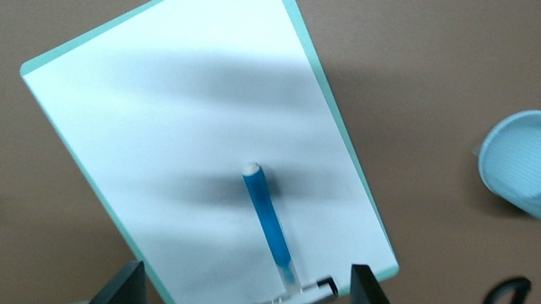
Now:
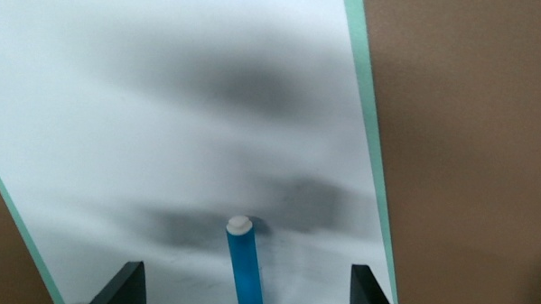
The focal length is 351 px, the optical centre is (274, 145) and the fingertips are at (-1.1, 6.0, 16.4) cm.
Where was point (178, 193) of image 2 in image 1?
[208, 163]
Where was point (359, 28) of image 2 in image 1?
[308, 42]
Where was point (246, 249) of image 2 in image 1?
[259, 184]
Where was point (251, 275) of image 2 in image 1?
[265, 202]
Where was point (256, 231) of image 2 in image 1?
[264, 172]
